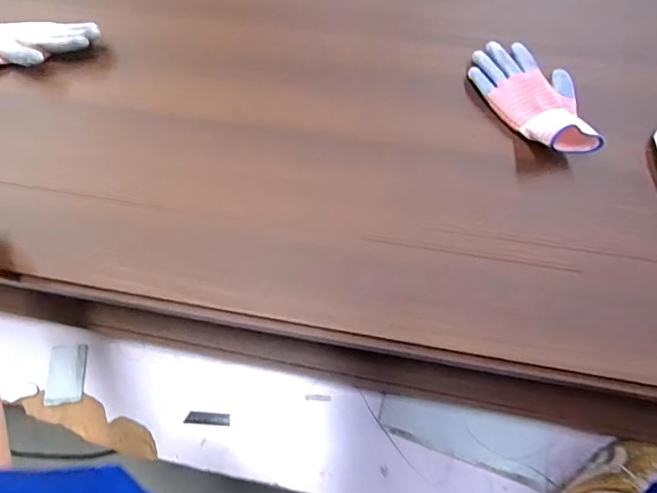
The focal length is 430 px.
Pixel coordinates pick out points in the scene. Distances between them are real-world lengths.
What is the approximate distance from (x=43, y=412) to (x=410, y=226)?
605mm

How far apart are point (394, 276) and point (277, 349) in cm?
20.0

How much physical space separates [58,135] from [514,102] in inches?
24.20

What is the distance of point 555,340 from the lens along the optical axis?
1.687ft

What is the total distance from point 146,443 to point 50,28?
61.7 cm

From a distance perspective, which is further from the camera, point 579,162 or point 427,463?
point 427,463

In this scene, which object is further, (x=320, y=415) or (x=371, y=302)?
(x=320, y=415)

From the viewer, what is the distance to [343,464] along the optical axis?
2.157 ft

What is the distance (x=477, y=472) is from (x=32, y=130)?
2.591ft

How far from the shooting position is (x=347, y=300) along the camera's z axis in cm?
53.0

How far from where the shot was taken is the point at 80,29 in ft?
1.774

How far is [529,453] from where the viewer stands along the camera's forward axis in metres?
0.675

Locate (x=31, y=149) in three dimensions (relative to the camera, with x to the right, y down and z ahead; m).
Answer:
(-0.412, -0.133, 0.533)

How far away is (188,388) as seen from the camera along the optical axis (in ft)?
2.177

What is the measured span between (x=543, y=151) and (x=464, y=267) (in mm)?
186

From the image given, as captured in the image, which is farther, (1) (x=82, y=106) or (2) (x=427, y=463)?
(2) (x=427, y=463)

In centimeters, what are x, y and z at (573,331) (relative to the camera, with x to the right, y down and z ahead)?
(26.0, 8.7, 51.7)

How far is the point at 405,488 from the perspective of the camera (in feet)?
2.157

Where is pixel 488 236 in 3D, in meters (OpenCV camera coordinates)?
(0.181, -0.015, 0.528)

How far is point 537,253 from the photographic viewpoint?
528mm

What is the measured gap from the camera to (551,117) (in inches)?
21.50
